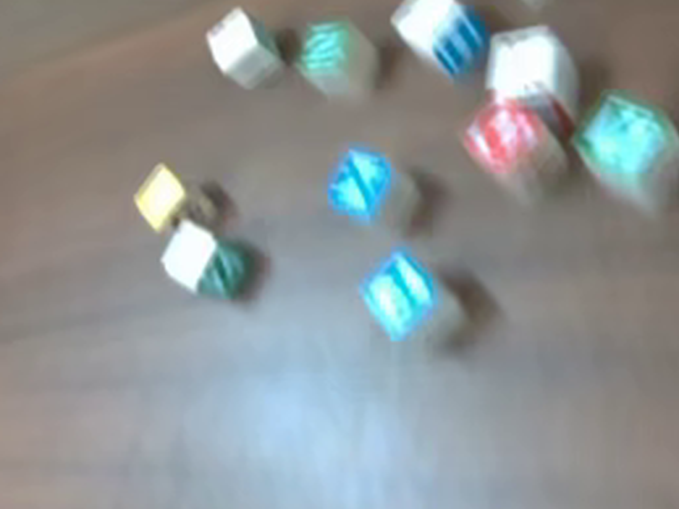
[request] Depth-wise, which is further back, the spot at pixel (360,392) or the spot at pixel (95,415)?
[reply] spot at pixel (95,415)
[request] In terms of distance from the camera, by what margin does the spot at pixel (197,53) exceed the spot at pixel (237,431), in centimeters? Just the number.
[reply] 13.5
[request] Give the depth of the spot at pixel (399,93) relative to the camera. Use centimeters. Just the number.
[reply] 47.3
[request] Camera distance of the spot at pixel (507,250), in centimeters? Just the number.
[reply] 40.2
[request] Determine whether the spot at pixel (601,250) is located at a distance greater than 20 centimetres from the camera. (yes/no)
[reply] Yes
